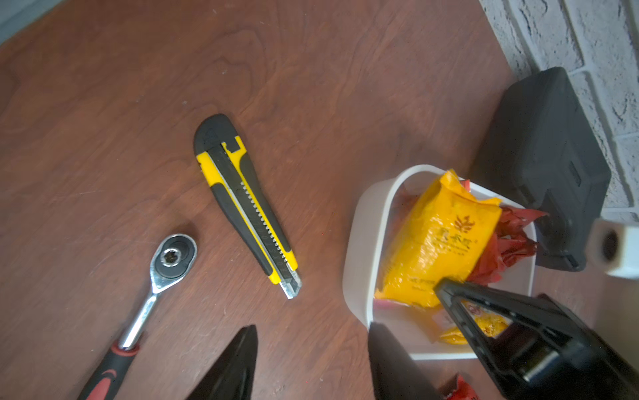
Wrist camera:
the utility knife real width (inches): 1.4
